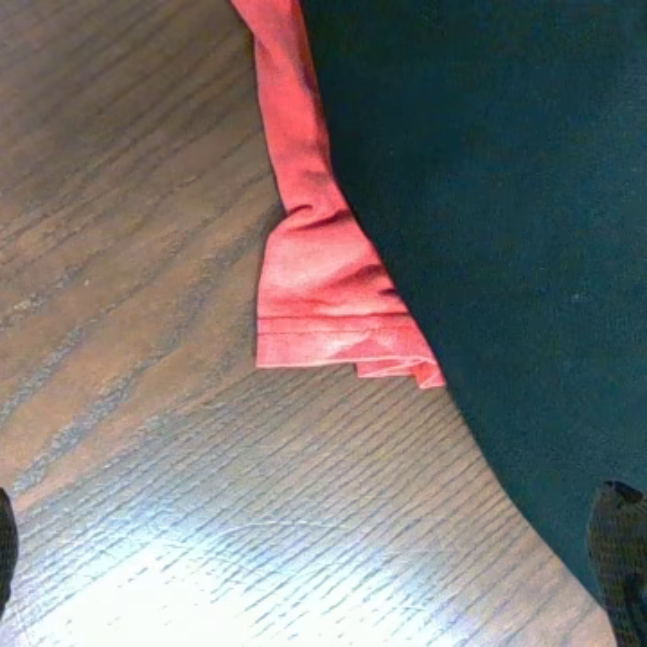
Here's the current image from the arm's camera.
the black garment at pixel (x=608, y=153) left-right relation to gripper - Right
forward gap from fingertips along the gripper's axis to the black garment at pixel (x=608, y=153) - 0.18 m
